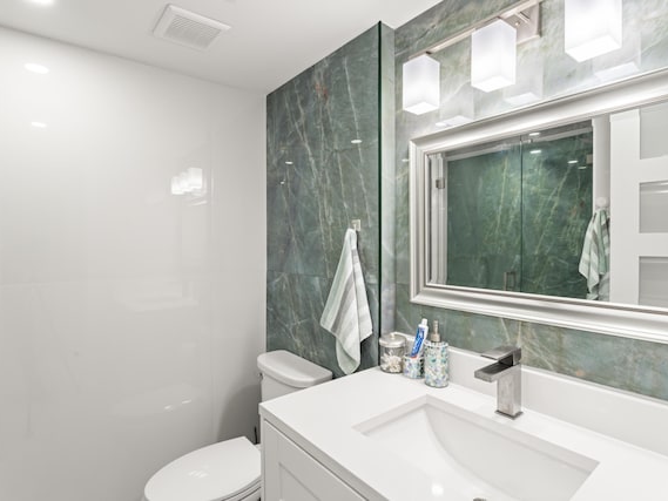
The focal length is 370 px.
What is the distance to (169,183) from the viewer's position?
1779 mm

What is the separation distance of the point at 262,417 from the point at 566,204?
3.34 ft

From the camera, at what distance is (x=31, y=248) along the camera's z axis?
1.47m

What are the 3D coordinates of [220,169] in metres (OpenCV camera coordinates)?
(-0.59, -0.42, 1.93)

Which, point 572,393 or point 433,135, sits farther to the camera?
point 433,135

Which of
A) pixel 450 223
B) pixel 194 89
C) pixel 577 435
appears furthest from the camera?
pixel 194 89

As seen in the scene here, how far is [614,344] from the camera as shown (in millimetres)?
914

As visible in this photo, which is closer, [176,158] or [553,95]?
[553,95]

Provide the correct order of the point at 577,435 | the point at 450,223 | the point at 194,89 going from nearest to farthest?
the point at 577,435, the point at 450,223, the point at 194,89

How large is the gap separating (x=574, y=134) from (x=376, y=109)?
26.8 inches

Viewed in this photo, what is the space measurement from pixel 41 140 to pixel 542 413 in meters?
2.01

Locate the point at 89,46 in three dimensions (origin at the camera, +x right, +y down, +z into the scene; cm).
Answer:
(-103, -86, 156)

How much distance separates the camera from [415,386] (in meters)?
1.20

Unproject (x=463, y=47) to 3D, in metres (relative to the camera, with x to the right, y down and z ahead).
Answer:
(0.43, -0.67, 1.23)

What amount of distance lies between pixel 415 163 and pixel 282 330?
112cm

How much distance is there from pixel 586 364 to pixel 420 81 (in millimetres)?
991

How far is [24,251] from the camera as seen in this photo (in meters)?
1.46

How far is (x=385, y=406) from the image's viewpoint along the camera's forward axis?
41.7 inches

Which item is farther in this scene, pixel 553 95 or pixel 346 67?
pixel 346 67

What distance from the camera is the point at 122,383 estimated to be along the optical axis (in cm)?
167

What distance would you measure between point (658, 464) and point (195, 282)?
5.81 ft

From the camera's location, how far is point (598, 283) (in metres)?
0.95

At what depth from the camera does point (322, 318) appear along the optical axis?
4.99ft
